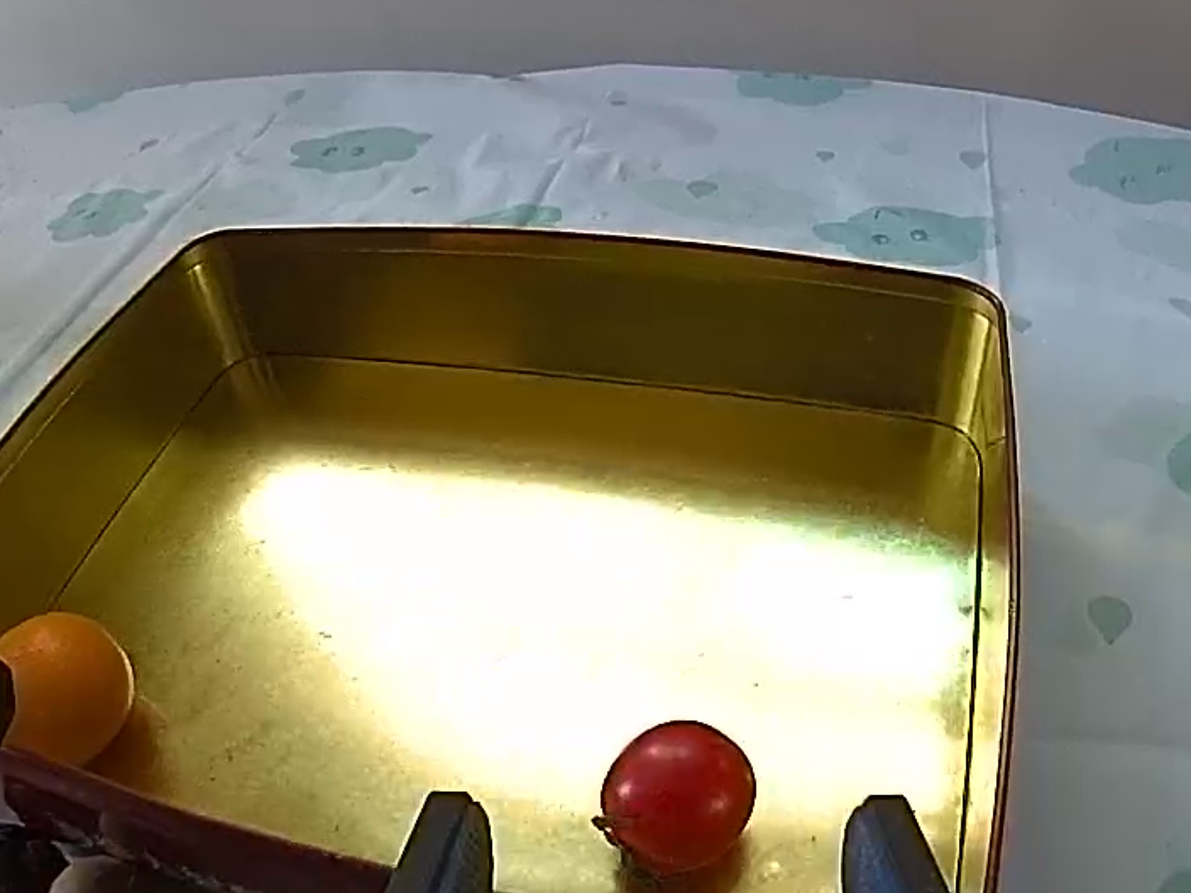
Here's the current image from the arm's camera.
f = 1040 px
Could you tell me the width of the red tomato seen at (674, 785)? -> About 1.1 in
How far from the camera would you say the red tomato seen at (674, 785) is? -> About 7.3 in
